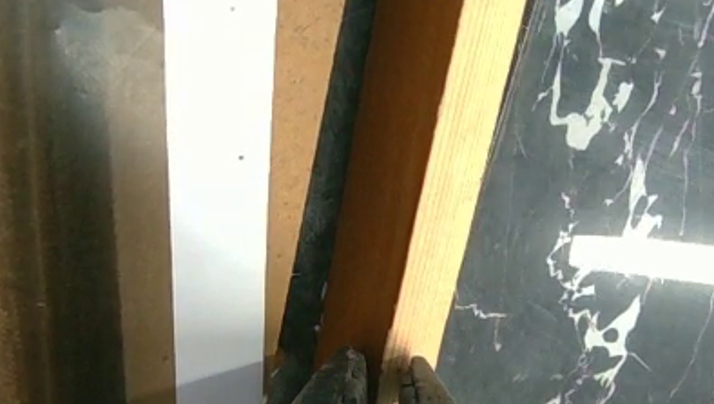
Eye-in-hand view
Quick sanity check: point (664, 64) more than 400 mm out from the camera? No.
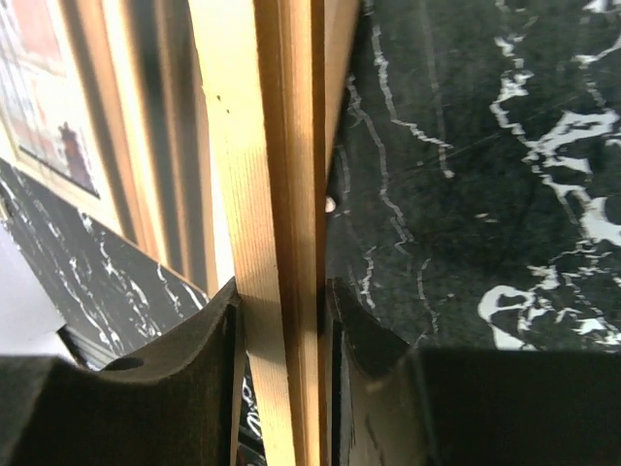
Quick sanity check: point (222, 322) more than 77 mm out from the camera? Yes.
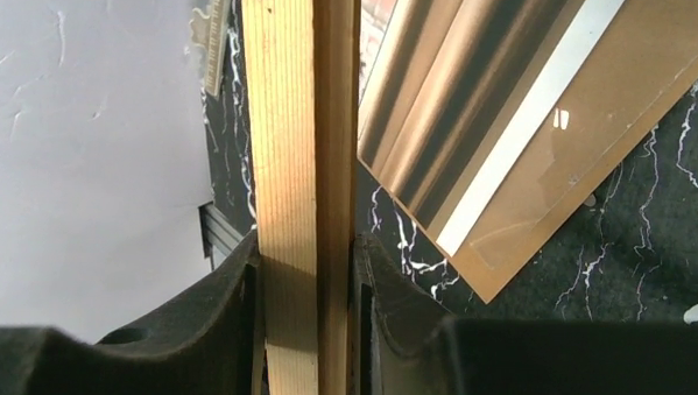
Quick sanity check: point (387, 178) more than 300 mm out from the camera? Yes.
